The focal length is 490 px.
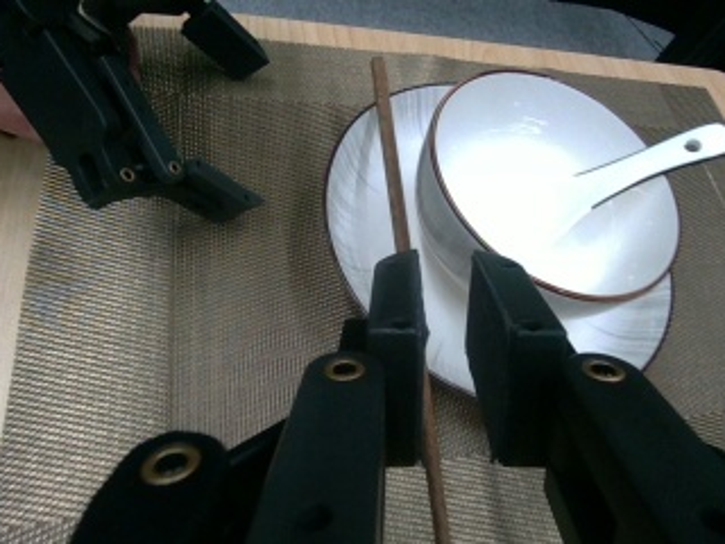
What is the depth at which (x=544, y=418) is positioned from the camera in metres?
0.08

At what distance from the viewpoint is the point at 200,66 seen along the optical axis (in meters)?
0.28

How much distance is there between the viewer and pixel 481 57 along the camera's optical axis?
1.114 ft

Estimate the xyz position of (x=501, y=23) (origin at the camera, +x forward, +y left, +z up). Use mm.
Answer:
(1400, -405, 721)

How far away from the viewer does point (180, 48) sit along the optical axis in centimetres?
28.4

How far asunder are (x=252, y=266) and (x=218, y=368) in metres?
0.05

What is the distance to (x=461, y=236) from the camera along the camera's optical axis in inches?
7.07

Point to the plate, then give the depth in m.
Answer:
[363, 243], 0.232 m

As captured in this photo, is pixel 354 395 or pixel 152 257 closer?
pixel 354 395

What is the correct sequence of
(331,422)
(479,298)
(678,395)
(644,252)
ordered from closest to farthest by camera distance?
(331,422) < (479,298) < (644,252) < (678,395)

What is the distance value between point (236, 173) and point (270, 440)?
0.21 metres

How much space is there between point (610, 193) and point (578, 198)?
14mm

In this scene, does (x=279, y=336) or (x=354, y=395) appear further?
(x=279, y=336)

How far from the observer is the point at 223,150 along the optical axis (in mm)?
258

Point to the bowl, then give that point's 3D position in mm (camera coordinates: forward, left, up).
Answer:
(549, 189), at (222, -86, 38)

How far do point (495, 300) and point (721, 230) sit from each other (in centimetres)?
31.8

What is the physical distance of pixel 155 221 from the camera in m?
0.23

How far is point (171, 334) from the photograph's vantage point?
0.21 m

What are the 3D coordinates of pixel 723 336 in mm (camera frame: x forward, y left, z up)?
(270, -209, -37)
